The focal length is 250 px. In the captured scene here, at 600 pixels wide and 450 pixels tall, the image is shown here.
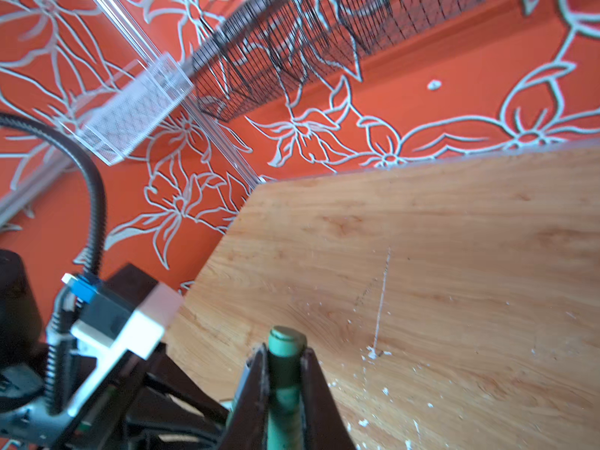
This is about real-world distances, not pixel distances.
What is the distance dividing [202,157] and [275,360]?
82.0 cm

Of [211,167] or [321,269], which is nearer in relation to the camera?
[321,269]

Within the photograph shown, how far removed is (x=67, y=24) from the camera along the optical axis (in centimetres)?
54.3

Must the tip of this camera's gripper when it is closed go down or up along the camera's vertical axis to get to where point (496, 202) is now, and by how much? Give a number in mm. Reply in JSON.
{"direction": "up", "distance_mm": 81}

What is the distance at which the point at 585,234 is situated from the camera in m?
0.325

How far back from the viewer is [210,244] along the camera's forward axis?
0.830m

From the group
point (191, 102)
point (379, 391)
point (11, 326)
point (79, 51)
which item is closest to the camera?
point (11, 326)

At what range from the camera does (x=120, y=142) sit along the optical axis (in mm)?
505

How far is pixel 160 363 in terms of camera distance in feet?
0.645

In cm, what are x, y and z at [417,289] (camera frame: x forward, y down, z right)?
(38.8, 8.9, 17.2)

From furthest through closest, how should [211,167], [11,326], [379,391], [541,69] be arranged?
[211,167]
[541,69]
[379,391]
[11,326]

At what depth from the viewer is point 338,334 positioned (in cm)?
41.0

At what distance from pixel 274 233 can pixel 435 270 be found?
0.391 metres

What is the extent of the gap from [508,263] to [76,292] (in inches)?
17.91

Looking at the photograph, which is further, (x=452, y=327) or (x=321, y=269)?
(x=321, y=269)

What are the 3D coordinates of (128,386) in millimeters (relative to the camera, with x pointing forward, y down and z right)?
(174, 107, -122)

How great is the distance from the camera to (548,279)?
12.46 inches

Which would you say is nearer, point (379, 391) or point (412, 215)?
point (379, 391)

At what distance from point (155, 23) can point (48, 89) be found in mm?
283

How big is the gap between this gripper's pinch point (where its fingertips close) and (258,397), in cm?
2.6

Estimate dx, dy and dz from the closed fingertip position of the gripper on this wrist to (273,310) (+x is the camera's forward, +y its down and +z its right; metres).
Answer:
(0.414, 0.113, -0.048)

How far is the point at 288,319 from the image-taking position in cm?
47.8

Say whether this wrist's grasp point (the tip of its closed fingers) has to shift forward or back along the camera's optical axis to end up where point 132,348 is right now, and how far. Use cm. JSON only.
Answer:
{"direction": "forward", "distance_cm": 5.3}

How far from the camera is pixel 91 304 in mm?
141

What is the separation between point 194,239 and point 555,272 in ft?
2.608

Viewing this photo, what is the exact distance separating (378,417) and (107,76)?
0.868 m

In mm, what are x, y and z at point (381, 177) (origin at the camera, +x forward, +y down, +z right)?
(577, -101, 181)
